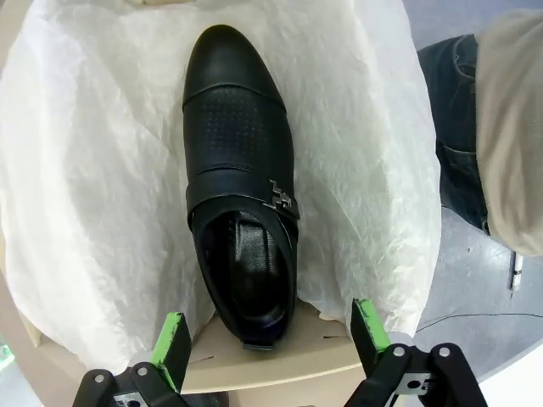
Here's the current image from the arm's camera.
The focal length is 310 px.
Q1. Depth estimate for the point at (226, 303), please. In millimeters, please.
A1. Roughly 222mm

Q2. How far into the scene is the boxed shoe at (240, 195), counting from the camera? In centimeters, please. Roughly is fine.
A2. Roughly 20cm

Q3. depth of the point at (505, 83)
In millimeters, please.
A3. Roughly 267mm

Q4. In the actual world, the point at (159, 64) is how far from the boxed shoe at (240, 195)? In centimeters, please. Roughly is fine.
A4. Roughly 17cm

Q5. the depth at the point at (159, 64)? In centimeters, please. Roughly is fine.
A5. Roughly 27cm

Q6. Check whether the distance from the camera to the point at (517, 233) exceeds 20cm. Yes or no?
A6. Yes

